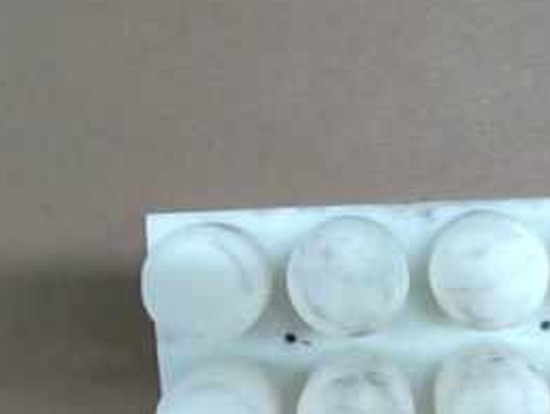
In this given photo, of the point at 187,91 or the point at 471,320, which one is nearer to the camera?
the point at 471,320

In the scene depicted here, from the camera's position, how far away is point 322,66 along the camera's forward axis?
0.203 m

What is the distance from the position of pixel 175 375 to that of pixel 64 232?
4.4 cm

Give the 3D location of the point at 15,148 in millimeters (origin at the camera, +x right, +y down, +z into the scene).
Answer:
(-60, -13, 213)

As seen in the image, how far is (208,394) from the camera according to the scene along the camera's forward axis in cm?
18.7

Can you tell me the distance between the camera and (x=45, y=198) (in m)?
0.213

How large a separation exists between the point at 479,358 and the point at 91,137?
10.7 centimetres

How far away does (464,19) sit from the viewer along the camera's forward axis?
0.649 ft

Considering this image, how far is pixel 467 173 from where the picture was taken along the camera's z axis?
0.653 ft

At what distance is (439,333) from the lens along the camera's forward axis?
0.190 meters

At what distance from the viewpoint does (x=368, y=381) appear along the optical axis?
0.599 ft

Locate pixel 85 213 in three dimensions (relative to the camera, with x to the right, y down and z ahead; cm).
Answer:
(-4.5, 0.2, 21.2)

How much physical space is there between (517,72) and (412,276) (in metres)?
0.056

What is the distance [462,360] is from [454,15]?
0.082m

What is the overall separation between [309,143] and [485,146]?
4.3cm

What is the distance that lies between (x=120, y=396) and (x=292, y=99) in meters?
0.086

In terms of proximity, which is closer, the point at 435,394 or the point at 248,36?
the point at 435,394

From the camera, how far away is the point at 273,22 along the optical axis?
0.670 feet

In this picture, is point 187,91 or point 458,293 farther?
point 187,91

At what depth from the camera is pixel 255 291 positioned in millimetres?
187

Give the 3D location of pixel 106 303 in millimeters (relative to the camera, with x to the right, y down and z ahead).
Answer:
(-41, 25, 212)
